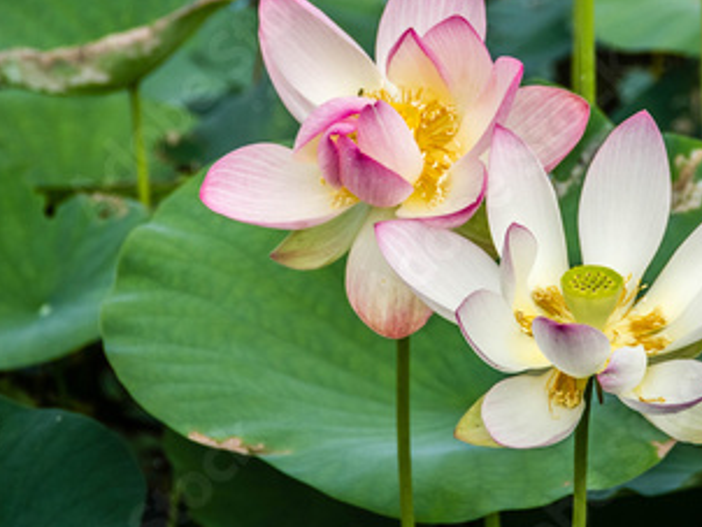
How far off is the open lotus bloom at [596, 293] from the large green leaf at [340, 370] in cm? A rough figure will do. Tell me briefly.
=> It's about 33 centimeters.
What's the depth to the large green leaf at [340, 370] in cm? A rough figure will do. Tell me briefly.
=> Close to 131 centimeters.
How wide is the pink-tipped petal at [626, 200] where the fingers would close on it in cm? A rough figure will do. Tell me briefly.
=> My estimate is 5 centimeters.
